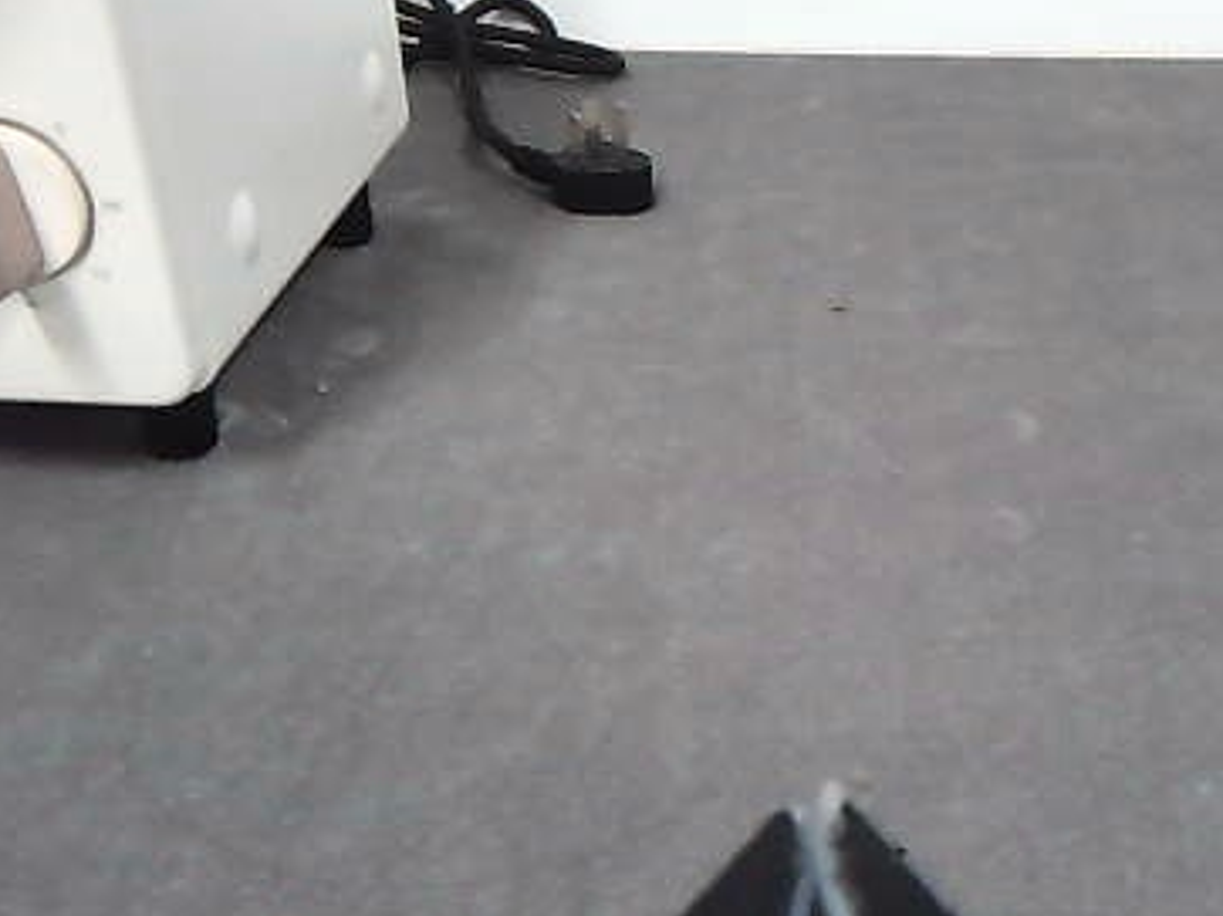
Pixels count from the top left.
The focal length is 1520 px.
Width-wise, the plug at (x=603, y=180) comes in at 3.5 centimeters.
